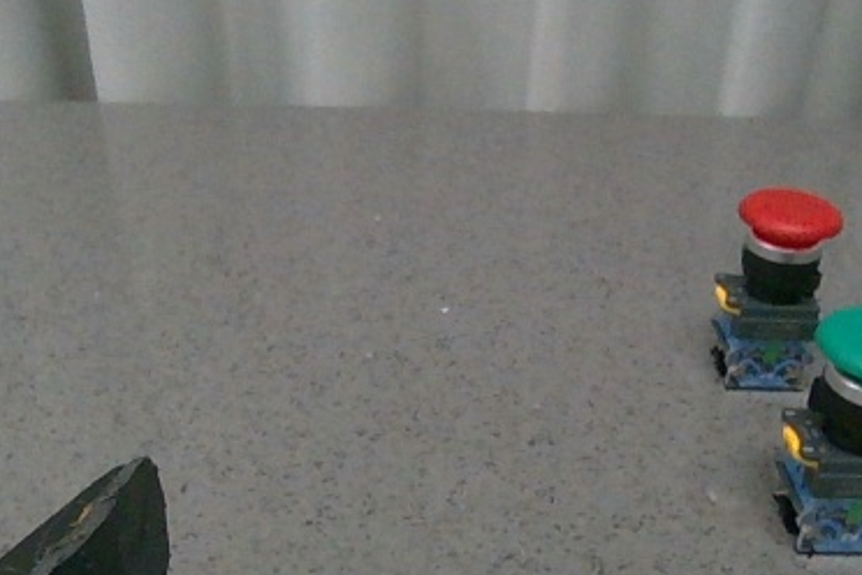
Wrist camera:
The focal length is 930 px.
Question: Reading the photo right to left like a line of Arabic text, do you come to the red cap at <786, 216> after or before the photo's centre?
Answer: before

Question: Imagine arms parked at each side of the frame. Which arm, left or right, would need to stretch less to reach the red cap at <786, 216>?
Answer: right

